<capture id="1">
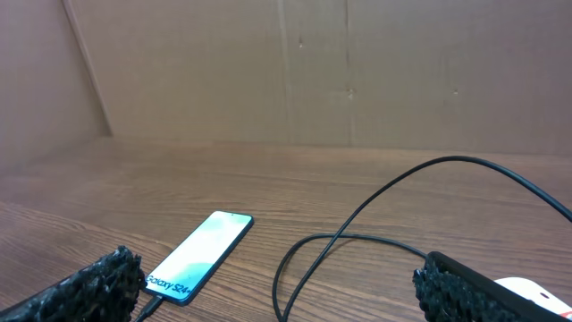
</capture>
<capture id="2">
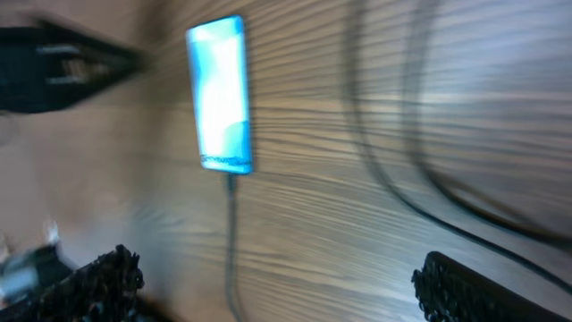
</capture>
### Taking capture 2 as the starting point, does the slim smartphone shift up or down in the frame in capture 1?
Down.

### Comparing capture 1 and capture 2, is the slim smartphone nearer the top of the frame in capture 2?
Yes.

